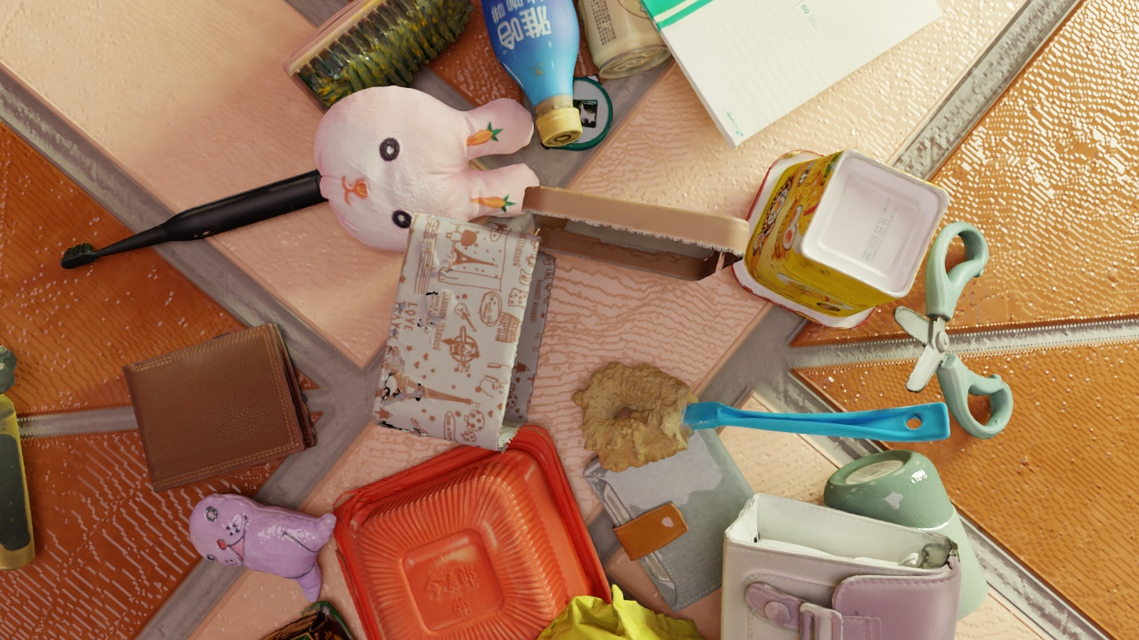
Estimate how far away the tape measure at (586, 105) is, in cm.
61.4
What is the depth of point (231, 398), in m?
0.596
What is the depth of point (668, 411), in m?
0.540
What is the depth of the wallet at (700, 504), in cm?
60.9
